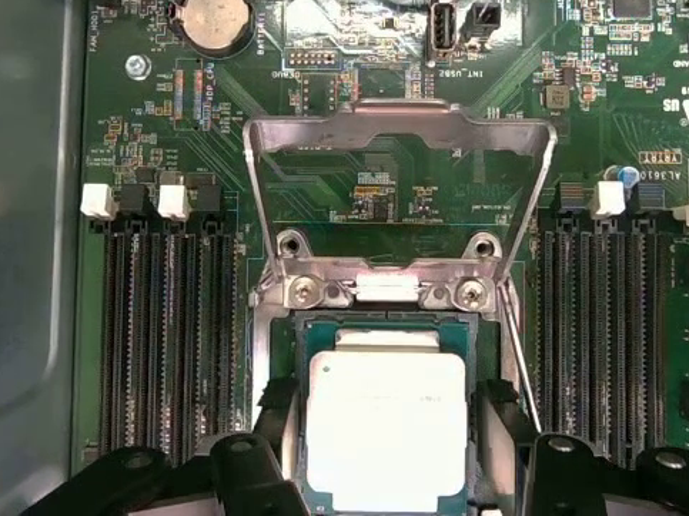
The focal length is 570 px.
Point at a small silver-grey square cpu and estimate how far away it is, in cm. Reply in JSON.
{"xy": [385, 436], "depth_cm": 15.1}
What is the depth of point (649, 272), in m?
0.16
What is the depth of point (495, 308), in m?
0.16
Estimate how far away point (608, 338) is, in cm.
15.8
